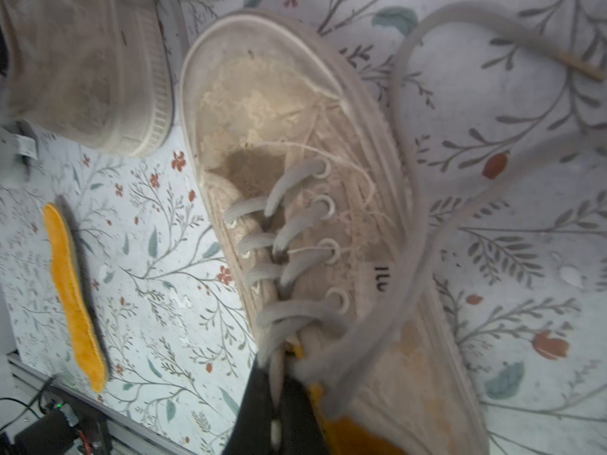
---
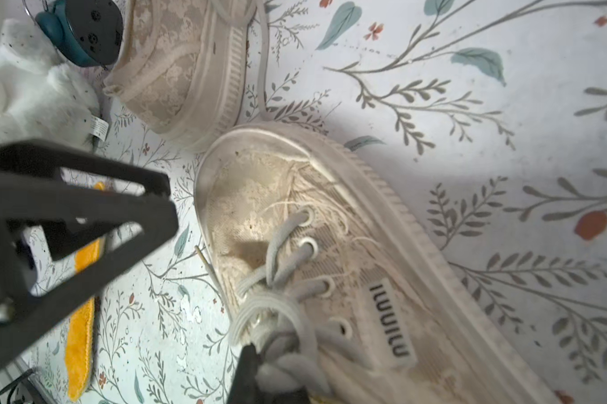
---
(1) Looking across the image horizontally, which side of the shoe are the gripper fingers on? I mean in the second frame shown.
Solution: Right
